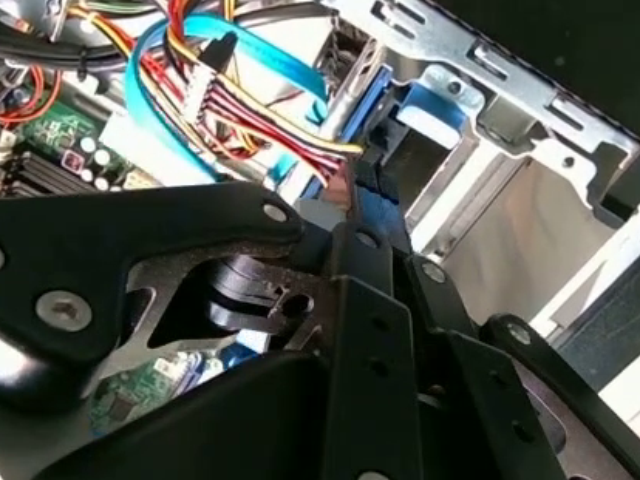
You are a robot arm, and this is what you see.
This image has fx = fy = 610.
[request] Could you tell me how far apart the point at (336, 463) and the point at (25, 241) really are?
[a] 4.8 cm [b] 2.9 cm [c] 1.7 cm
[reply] [a]
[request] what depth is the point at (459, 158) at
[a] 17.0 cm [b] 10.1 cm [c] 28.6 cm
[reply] [a]
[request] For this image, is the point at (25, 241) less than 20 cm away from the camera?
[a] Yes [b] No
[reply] [a]
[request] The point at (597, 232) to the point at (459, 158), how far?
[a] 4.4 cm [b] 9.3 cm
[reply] [a]
